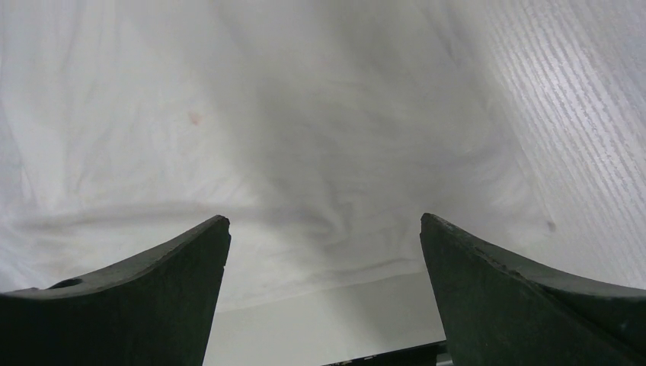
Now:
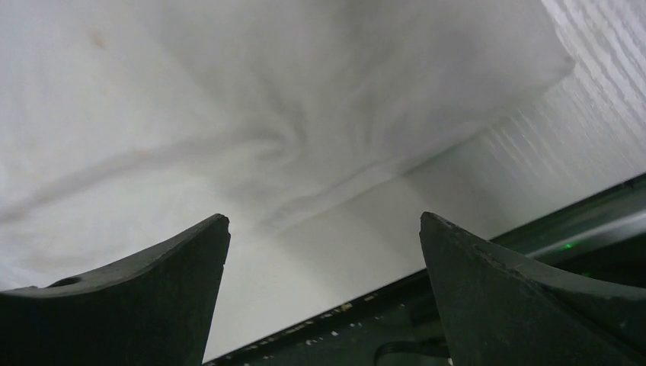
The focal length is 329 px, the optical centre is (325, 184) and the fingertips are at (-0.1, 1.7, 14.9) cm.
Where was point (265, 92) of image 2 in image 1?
[325, 190]
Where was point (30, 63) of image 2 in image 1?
[126, 119]
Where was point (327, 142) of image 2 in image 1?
[367, 236]
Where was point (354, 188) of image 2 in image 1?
[380, 274]
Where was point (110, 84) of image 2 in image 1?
[192, 150]
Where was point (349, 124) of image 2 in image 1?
[387, 228]
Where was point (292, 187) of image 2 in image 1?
[329, 261]
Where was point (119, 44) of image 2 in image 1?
[211, 126]
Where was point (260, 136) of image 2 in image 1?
[313, 219]
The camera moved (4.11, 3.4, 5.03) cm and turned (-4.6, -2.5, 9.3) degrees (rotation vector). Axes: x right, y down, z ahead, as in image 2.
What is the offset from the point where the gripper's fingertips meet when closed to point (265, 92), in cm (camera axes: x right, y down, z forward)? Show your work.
Match in image 1: (325, 190)
Lens distortion: small
With the camera's turn undone = (325, 190) rotated by (4.6, 2.5, -9.3) degrees = (338, 162)
Shift in x = 338 - 265 = 73 px
Pixels from centre = 338 - 325 = 13 px
Depth = (focal length * move right - pixels from centre * move ahead) / shift = (329 * 4.11 - 13 * 5.03) / 73 = (1352.19 - 65.39) / 73 = 1286.8 / 73 = 17.6 cm
Right of the camera = (x - centre x) * depth / focal length = (265 - 325) * 17.6 / 329 = -3.2 cm
Down from the camera = (y - centre y) * depth / focal length = (92 - 184) * 17.6 / 329 = -4.9 cm
From the fingertips = (right, down, depth) - fingertips = (-3.2, -4.9, 17.6) - (-0.1, 1.7, 14.9) = (-3.1, -6.6, 2.7) cm
Is that point where the fingertips would close? no
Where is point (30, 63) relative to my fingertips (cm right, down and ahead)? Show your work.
Match in image 1: (126, 119)
Lens distortion: small
With the camera's turn undone = (126, 119) rotated by (4.6, 2.5, -9.3) degrees = (132, 125)
Shift in x = 132 - 30 = 102 px
Pixels from centre = 132 - 325 = -193 px
Depth = (focal length * move right - pixels from centre * move ahead) / shift = (329 * 4.11 - (-193) * 5.03) / 102 = (1352.19 - (-970.79)) / 102 = 2322.98 / 102 = 22.8 cm
Right of the camera ≈ -20.7 cm
Down from the camera ≈ -8.4 cm
From the fingertips = (right, down, depth) - fingertips = (-20.7, -8.4, 22.8) - (-0.1, 1.7, 14.9) = (-20.6, -10.1, 7.9) cm
Is that point where the fingertips would close? no
